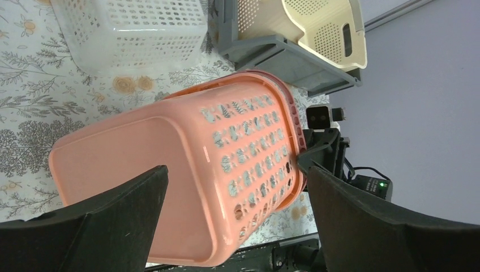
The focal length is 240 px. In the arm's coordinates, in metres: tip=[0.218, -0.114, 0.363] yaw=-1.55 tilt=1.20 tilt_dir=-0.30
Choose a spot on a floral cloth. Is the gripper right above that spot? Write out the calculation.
Floral cloth: pixel (55, 99)
Where the gripper would land: (195, 173)
Offset right in the image: about -0.093 m
Offset up in the image: about 0.128 m
Image right, in the arm's axes = (cos(yaw), sin(yaw)) = (cos(-1.55), sin(-1.55)) = (0.021, -1.000)
Image up, in the arm's axes = (-sin(yaw), cos(yaw)) = (1.000, 0.021)
Move = offset right * image right + offset up * image up = -0.093 * (0.021, -1.000) + 0.128 * (1.000, 0.021) = (0.126, 0.096) m
Target = tip + move = (0.218, -0.114) + (0.126, 0.096) = (0.344, -0.018) m
Length of the move = sqrt(0.126^2 + 0.096^2) = 0.158 m
Lined up (within 0.02 m)? 0.158 >= 0.02, so no
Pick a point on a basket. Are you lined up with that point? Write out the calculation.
Basket: pixel (127, 35)
Where the gripper would land: (195, 173)
Offset right in the image: about -0.018 m
Offset up in the image: about 0.225 m
Image right, in the arm's axes = (cos(yaw), sin(yaw)) = (cos(-1.55), sin(-1.55)) = (0.021, -1.000)
Image up, in the arm's axes = (-sin(yaw), cos(yaw)) = (1.000, 0.021)
Move = offset right * image right + offset up * image up = -0.018 * (0.021, -1.000) + 0.225 * (1.000, 0.021) = (0.225, 0.023) m
Target = tip + move = (0.218, -0.114) + (0.225, 0.023) = (0.443, -0.091) m
Length of the move = sqrt(0.225^2 + 0.023^2) = 0.226 m
Lined up (within 0.02 m)? 0.226 >= 0.02, so no
